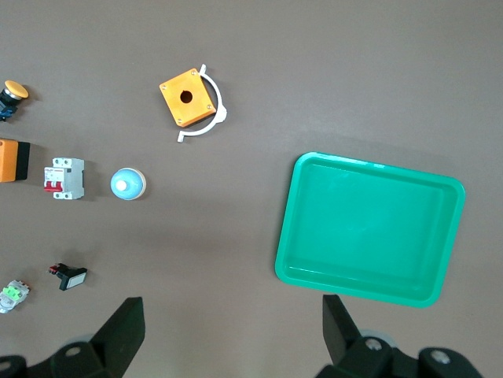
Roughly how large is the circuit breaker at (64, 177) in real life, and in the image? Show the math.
Actual size: about 7.6 cm
Opposite edges: (64, 157), (64, 198)
Apparent size = 198 - 157 = 41 px
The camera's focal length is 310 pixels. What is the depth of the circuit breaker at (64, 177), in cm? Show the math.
Distance from the camera = focal length * actual size / apparent size = 310 * 7.6 / 41 = 57.5 cm
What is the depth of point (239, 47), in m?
0.573
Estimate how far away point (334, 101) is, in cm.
58.1
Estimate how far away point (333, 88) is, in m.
0.578
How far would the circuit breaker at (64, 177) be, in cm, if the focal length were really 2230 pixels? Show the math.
Distance from the camera = focal length * actual size / apparent size = 2230 * 7.6 / 41 = 413.4 cm
